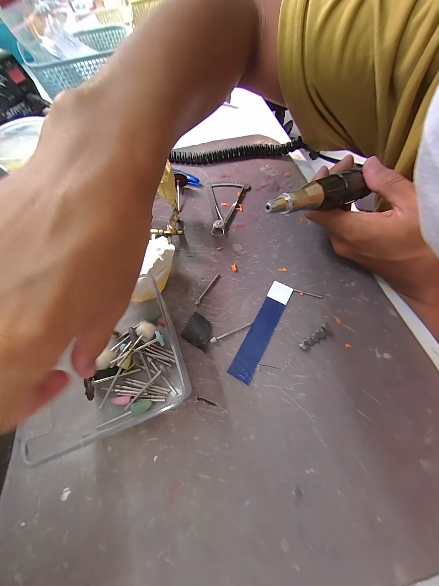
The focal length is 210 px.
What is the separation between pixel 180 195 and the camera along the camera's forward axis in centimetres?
28.6

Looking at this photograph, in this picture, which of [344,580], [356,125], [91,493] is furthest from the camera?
[356,125]

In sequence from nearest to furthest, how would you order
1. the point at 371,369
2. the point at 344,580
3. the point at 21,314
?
the point at 21,314
the point at 344,580
the point at 371,369

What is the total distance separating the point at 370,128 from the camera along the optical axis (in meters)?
0.218

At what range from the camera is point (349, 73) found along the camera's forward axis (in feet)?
0.601

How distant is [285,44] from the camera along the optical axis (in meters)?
0.182

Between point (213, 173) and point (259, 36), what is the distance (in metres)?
0.135

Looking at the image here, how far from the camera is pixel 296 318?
0.204 m

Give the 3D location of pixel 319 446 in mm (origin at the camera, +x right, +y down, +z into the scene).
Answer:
(76, 116, 160)

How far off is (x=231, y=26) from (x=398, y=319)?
27.9cm

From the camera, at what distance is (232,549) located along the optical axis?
5.47 inches

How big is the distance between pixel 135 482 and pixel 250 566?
0.092 m

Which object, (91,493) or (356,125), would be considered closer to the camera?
(91,493)

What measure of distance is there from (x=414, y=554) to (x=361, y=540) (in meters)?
0.031

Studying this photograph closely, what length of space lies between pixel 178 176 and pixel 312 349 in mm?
258

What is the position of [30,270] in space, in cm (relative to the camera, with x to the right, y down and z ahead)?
(-7.1, -0.9, 7.8)

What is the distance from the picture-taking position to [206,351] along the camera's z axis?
195mm

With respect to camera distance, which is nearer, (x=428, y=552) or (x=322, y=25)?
(x=428, y=552)

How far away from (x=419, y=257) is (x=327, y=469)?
178 mm

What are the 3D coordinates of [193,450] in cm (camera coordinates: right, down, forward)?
(-2.0, 12.2, 16.3)

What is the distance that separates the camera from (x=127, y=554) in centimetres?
14.0

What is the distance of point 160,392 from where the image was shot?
17.7cm

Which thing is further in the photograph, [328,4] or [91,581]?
[328,4]
